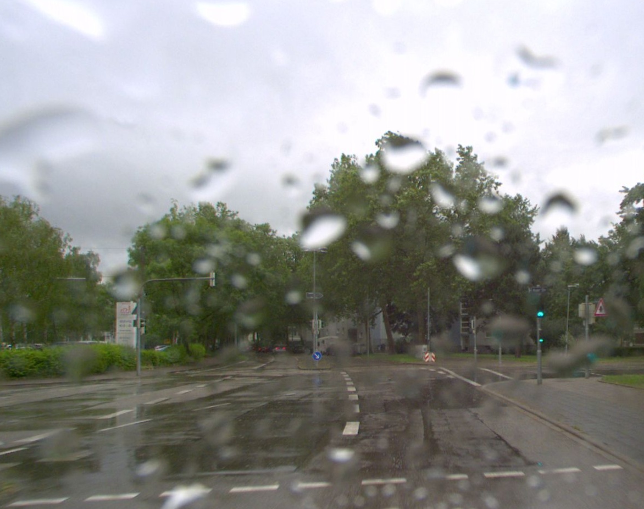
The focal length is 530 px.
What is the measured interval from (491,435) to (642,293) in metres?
42.4

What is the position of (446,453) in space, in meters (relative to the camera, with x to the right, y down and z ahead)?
(1.72, 2.70, 6.90)

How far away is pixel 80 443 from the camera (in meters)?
9.41

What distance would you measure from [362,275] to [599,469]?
41.7 meters

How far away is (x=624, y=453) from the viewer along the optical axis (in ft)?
20.1

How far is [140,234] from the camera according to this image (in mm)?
48708

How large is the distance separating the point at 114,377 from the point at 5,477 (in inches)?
958

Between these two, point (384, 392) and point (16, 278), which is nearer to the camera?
point (384, 392)

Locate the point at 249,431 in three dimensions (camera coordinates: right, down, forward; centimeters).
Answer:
(-120, 306, 940)

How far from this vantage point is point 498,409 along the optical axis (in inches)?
435

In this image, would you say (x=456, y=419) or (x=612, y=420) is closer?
(x=612, y=420)

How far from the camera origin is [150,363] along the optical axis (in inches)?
1531

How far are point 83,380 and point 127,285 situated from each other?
824 inches

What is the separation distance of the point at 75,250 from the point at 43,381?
54707mm

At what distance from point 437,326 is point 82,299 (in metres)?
41.7

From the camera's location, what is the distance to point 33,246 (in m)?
39.7

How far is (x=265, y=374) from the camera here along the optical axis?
2900 cm

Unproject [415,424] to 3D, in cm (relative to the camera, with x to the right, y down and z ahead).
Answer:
(178, 314, 957)

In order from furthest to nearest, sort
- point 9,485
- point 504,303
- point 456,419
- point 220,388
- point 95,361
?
point 504,303, point 95,361, point 220,388, point 456,419, point 9,485

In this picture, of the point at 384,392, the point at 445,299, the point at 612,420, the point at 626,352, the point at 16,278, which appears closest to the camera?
the point at 612,420

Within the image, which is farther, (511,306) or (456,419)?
(511,306)

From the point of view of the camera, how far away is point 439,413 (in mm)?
10889

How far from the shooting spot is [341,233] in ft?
158
